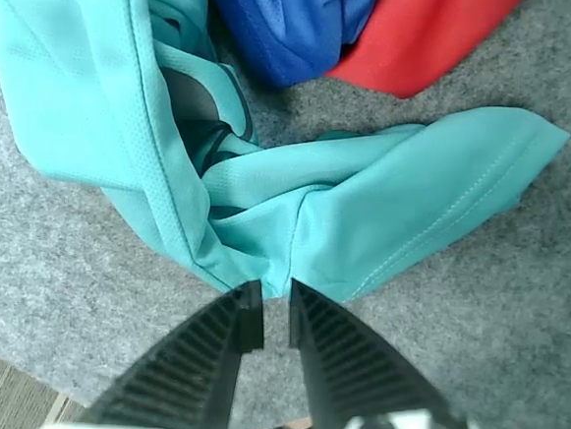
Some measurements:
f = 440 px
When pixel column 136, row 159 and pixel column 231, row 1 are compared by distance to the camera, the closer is pixel column 136, row 159.
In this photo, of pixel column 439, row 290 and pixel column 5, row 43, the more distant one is pixel column 439, row 290.
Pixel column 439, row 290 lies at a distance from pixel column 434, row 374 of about 4.2 centimeters.
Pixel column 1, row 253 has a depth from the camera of 23.9 centimeters.
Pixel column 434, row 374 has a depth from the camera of 21.4 centimeters.
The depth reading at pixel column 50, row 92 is 16.4 centimeters.
